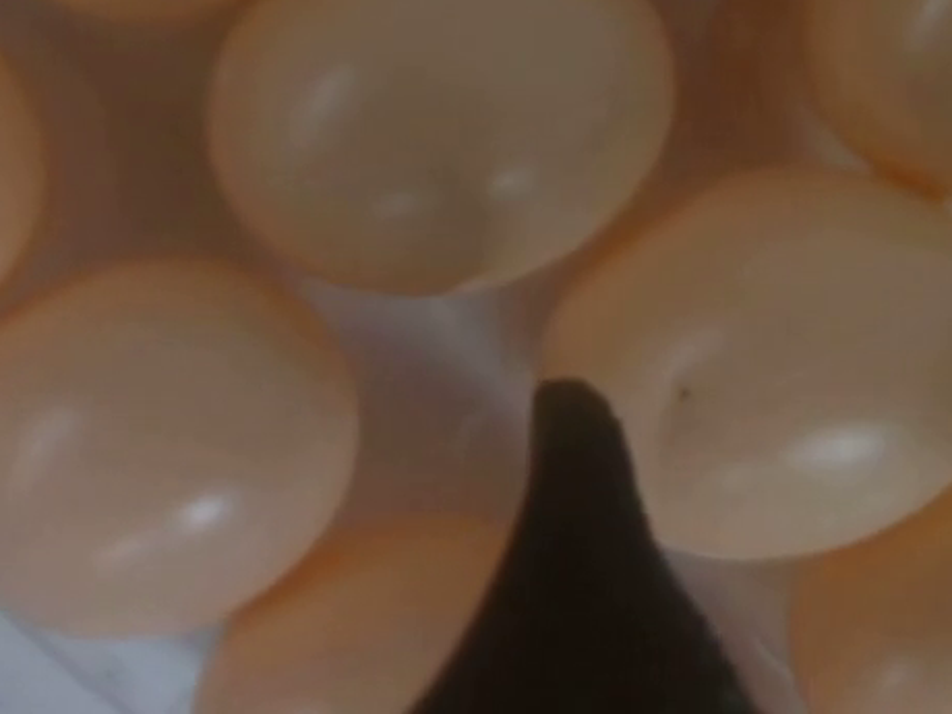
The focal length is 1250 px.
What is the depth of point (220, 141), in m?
0.147
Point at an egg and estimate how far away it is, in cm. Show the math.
Location: (137, 454)
Opposite edges: (40, 301), (241, 602)
Size in pixels = √((241 − 40)² + (602 − 301)²) = 362 px
Actual size ≈ 4.2 cm
Depth = focal length × actual size ÷ size in pixels = 1250 × 4.2 ÷ 362 = 14.5 cm
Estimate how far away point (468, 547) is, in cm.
14.8
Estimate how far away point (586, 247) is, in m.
0.156
